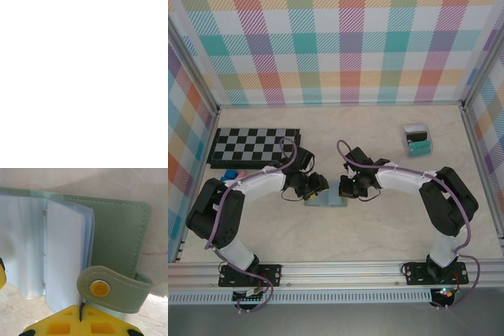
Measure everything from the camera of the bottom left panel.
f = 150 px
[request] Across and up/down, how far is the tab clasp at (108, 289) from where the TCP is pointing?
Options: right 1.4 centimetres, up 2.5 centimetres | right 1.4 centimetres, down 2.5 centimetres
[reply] right 1.4 centimetres, up 2.5 centimetres
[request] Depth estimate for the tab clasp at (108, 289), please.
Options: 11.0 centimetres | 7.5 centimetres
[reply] 7.5 centimetres
